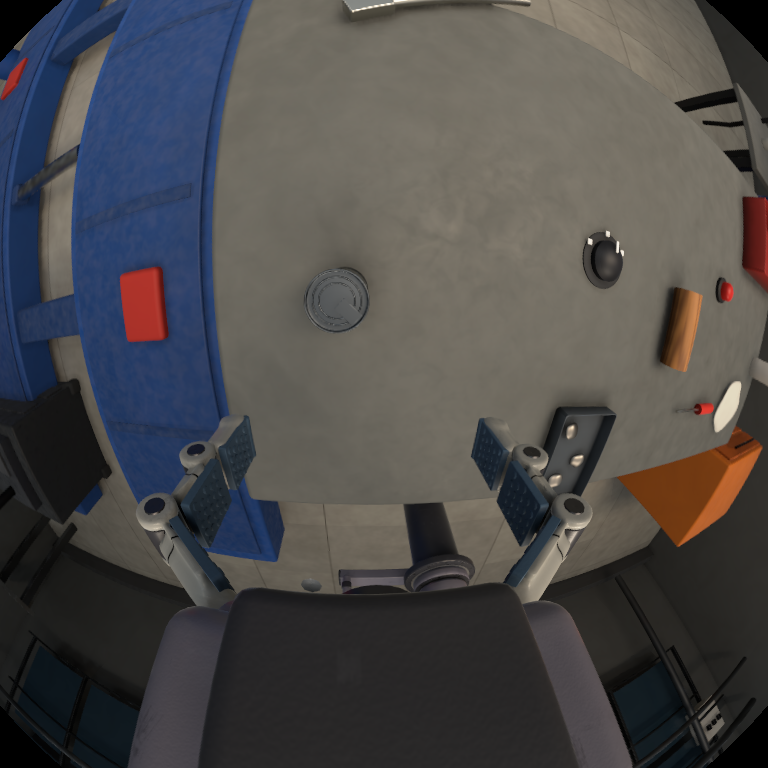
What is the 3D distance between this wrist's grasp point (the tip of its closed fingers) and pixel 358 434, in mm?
334

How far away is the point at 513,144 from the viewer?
0.304m

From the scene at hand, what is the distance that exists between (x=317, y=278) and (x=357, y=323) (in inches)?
2.25

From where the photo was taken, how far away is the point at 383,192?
0.331 m

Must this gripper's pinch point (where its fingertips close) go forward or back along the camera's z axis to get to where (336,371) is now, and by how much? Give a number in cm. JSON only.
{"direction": "forward", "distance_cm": 28.5}

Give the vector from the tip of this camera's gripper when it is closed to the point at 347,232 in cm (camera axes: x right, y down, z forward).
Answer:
(-3.7, -21.8, 21.2)

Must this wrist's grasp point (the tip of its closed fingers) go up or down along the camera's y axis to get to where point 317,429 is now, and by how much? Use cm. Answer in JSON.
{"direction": "down", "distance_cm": 4.6}

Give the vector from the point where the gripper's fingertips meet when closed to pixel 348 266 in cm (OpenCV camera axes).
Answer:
(-3.7, -17.6, 23.0)

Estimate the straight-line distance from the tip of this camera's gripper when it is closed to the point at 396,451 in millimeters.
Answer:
357

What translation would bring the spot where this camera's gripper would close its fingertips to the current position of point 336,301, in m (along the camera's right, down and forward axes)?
(-0.035, -0.102, 0.135)

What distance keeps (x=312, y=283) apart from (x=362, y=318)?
0.058 meters

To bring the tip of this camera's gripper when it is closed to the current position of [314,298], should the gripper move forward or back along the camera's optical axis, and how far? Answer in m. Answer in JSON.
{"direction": "forward", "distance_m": 0.133}

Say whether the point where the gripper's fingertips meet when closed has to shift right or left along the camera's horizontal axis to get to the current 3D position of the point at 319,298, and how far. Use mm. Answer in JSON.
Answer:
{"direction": "left", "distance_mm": 51}

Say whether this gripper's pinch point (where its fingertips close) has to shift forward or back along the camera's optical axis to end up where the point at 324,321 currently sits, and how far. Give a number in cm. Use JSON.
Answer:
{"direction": "forward", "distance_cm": 14.1}

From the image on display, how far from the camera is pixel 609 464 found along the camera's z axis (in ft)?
1.808

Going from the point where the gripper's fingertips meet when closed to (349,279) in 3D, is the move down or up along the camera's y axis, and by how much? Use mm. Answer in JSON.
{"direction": "up", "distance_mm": 121}

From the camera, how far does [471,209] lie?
34.4 cm

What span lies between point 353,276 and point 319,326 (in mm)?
57

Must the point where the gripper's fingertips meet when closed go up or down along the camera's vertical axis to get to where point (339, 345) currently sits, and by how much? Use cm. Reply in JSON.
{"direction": "up", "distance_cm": 7.8}

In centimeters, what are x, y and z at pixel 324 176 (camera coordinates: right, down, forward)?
(-7.6, -26.5, 31.7)
